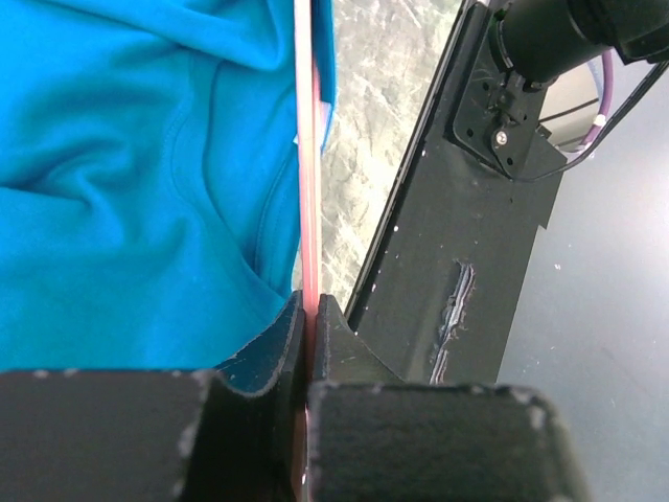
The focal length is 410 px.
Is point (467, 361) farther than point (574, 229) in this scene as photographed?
No

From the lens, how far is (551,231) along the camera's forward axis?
31.9 centimetres

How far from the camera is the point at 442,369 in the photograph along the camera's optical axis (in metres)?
0.270

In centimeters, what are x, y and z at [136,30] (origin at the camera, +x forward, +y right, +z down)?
(15.7, -7.6, -8.6)

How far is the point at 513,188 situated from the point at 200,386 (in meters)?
0.314

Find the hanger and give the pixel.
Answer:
[305,157]

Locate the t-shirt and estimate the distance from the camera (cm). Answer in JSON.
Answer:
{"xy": [125, 188], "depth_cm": 15.9}

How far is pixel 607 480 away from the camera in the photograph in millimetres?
330

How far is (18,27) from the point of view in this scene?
141mm

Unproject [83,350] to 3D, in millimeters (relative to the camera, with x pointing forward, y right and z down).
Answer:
(148, -91, 35)

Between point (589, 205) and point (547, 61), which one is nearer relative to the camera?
point (547, 61)

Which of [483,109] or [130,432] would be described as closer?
[130,432]

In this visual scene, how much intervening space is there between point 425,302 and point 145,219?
0.589 ft

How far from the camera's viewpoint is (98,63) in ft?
0.481

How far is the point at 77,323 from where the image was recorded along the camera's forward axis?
146 mm

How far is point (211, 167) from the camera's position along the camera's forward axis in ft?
0.653

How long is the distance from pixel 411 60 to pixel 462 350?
0.666ft

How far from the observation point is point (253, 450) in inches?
2.16

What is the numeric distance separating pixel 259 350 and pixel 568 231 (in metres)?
0.315
